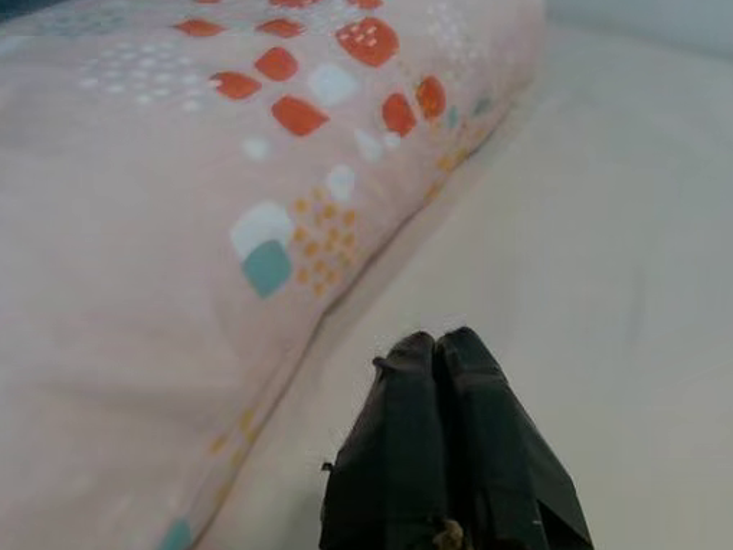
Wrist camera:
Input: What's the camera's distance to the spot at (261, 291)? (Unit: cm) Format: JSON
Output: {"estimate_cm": 26.0}
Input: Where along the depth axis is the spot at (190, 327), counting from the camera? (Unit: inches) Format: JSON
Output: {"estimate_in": 9.0}
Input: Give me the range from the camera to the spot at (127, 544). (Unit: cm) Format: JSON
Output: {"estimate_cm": 20.1}
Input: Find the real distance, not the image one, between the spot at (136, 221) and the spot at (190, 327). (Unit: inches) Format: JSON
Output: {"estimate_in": 1.9}
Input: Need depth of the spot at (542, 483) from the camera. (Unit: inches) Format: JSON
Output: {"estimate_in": 2.7}
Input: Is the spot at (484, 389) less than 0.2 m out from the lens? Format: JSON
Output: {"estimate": true}
